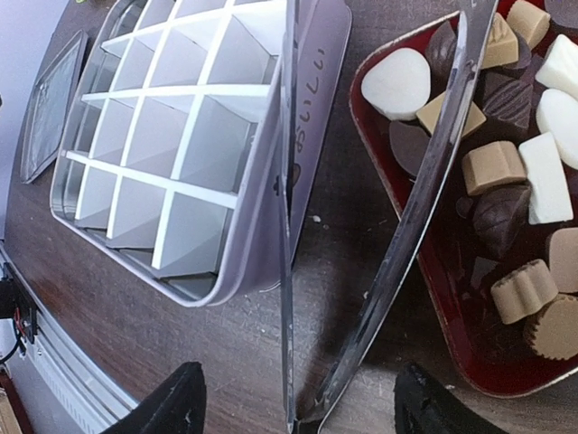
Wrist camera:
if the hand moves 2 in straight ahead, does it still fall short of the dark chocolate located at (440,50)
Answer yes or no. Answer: Yes
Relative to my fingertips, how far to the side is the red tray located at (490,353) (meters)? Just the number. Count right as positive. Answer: 0.087
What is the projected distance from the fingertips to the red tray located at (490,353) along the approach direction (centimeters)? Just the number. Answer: 1.2
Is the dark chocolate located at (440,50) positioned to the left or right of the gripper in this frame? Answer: right
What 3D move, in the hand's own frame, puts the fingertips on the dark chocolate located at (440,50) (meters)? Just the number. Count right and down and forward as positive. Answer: 0.062, -0.109, 0.068
